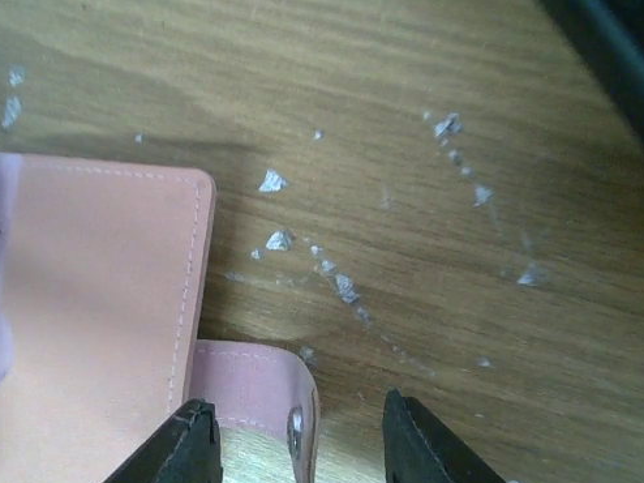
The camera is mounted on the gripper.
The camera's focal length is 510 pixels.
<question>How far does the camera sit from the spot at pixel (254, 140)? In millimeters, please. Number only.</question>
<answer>132</answer>
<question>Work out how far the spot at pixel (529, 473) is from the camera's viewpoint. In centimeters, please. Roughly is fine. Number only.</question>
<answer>11</answer>
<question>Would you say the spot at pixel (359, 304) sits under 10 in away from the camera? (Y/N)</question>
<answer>Y</answer>
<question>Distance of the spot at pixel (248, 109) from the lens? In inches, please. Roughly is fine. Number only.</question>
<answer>5</answer>
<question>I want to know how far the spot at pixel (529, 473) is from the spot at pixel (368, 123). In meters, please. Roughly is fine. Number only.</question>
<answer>0.09</answer>
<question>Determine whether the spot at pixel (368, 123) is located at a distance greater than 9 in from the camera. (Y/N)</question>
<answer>N</answer>
